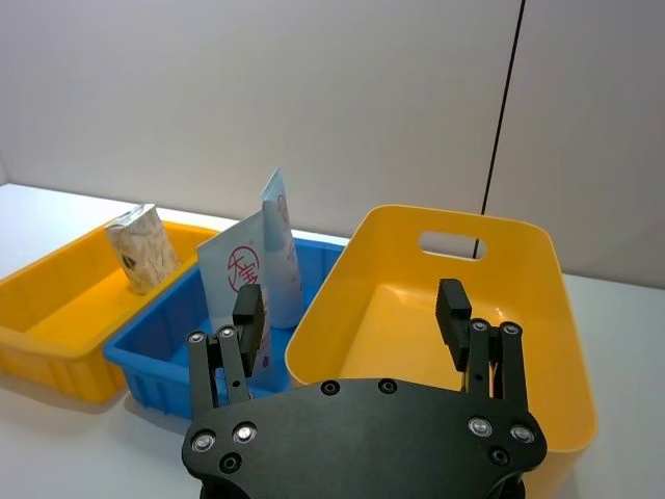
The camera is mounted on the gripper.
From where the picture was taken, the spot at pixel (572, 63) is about 41.2 centimetres away.
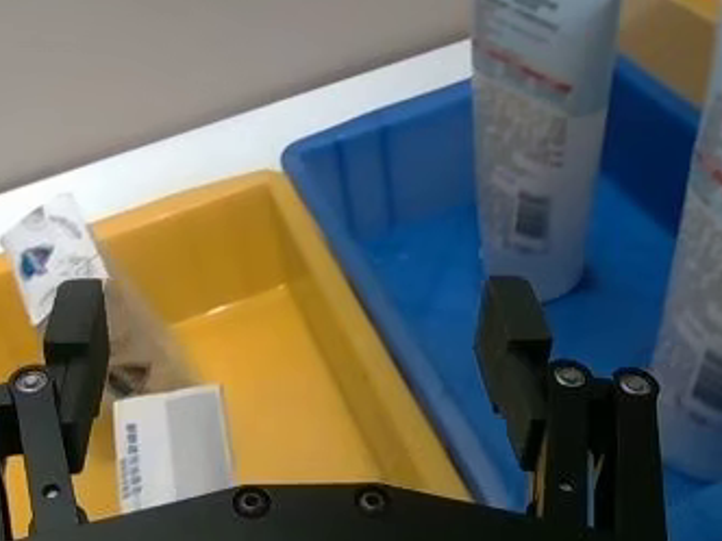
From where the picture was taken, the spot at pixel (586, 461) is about 14.6 centimetres away.
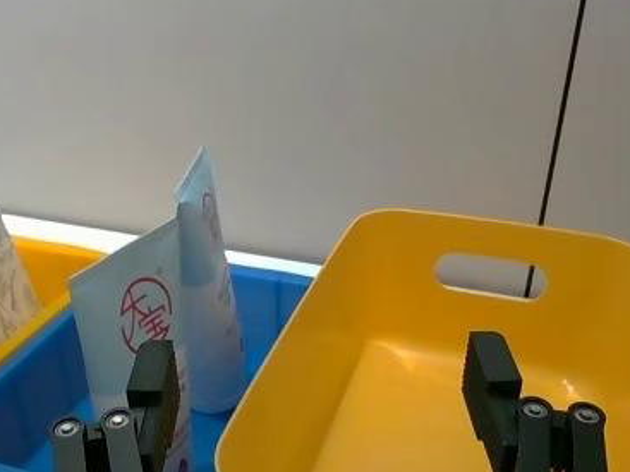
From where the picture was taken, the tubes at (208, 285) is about 38.6 centimetres away.
